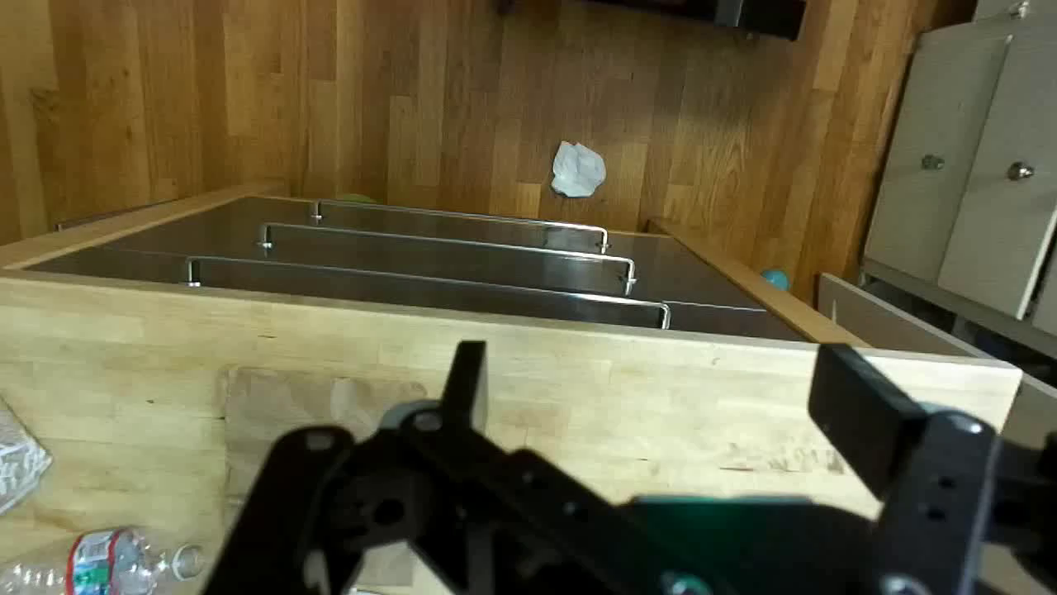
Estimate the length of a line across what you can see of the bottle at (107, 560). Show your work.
Real size ~ 17.0 cm
Opposite edges: (10, 560), (203, 560)
Apparent size = 203 - 10 = 193 px
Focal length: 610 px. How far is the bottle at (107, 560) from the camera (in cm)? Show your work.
Depth = focal length * real size / apparent size = 610 * 17.0 / 193 = 53.7 cm
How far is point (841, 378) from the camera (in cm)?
14.4
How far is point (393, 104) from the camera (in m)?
1.287
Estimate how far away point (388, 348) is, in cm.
49.7
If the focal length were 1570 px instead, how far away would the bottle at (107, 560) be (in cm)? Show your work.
Depth = focal length * real size / apparent size = 1570 * 17.0 / 193 = 138.3 cm
